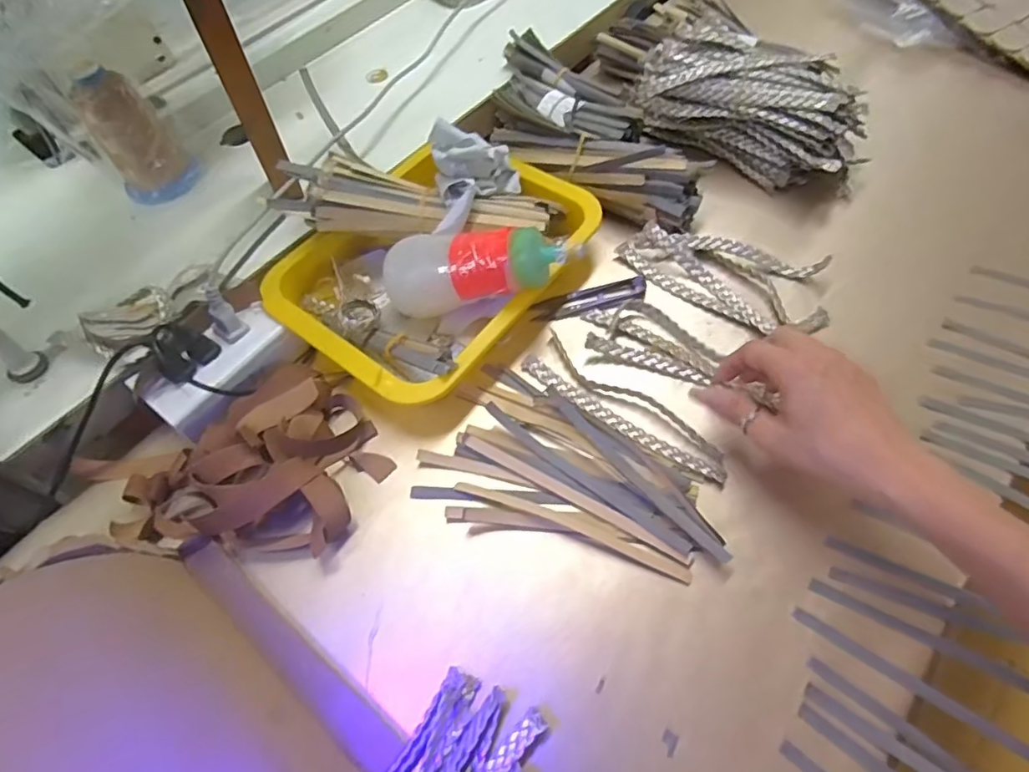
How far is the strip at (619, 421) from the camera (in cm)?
44.5
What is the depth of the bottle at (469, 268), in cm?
45.5
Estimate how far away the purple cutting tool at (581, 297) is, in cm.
49.9
